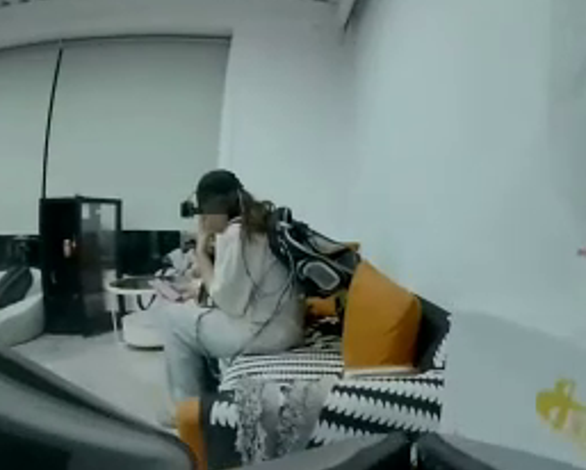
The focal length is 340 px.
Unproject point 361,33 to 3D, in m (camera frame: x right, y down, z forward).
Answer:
(0.416, -1.506, 2.375)

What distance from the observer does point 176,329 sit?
140.9cm

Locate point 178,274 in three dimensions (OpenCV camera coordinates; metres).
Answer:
(-0.948, 0.317, 2.977)

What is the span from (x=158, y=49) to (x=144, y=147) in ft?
2.809

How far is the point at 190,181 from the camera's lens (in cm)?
298.8

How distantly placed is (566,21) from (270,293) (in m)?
1.255

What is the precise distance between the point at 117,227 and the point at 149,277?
470 mm

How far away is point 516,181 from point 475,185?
0.558 ft

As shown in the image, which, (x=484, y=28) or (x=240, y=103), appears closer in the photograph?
(x=484, y=28)

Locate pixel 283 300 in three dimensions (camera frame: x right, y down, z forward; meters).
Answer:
(-0.040, 0.245, 1.335)

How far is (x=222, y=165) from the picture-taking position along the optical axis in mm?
2805

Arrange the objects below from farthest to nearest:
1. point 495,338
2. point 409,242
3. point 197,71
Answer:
point 197,71 > point 409,242 > point 495,338

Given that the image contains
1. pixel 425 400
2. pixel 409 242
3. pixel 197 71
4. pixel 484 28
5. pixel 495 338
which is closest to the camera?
pixel 495 338

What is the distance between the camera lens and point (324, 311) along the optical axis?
5.752 ft

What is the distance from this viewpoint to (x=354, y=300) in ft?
3.828

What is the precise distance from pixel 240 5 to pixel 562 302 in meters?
3.222

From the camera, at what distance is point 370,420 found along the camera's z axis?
23.14 inches

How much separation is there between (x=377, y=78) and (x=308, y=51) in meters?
1.209

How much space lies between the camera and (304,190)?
2719mm

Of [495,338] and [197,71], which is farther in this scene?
[197,71]

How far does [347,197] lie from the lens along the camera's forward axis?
2.423 meters

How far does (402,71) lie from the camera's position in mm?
1380

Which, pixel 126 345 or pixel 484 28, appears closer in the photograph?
pixel 484 28
